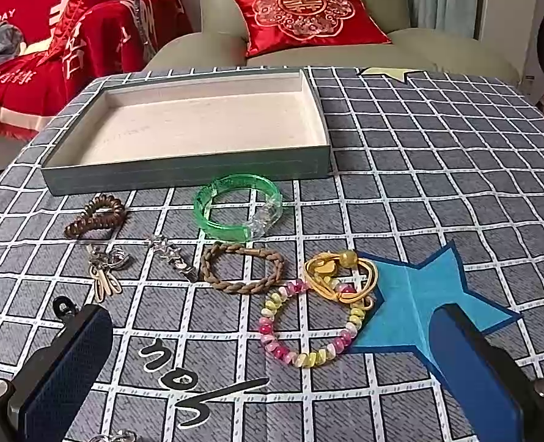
Query: depth of the spot at pixel 7,30 relative to the spot at pixel 400,112, how much more
Roughly is fine. Reply in plain English.
Result: The depth gap between the spot at pixel 400,112 and the farther spot at pixel 7,30 is 73 centimetres.
Query: depth of the spot at pixel 294,84 relative to the spot at pixel 502,377, how much more
Roughly is fine. Reply in plain English.
Result: The depth gap between the spot at pixel 502,377 and the farther spot at pixel 294,84 is 43 centimetres.
Query: depth of the spot at pixel 41,290 relative to the spot at pixel 53,404, how much more
Roughly is fine. Reply in plain English.
Result: The depth gap between the spot at pixel 53,404 and the farther spot at pixel 41,290 is 19 centimetres.
